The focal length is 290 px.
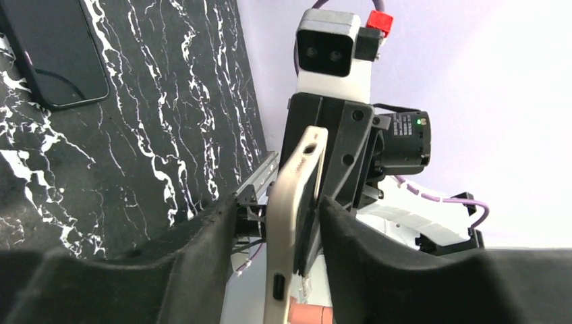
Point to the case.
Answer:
(293, 223)

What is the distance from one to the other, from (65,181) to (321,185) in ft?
0.797

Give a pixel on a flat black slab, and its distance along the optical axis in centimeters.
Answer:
[54,55], 25.9 centimeters

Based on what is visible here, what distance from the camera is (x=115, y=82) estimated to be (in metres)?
0.331

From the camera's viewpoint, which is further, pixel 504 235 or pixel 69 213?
pixel 504 235

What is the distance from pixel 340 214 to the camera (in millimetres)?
112

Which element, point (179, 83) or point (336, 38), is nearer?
point (336, 38)

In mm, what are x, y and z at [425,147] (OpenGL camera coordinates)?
(137, 16, -274)

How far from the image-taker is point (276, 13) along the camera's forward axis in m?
0.663

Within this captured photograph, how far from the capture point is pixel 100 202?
1.000 ft

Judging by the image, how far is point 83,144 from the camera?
29.0cm

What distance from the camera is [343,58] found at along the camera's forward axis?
0.208 meters

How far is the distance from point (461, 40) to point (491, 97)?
0.446ft

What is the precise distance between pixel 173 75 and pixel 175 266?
416 millimetres

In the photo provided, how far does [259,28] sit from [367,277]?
0.714 meters

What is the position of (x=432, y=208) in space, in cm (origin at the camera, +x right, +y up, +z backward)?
(21.2, -6.1, -40.7)

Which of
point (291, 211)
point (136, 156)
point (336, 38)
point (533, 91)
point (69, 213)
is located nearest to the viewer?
point (291, 211)

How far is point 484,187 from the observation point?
684mm

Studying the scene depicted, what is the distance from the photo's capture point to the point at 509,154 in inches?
25.19
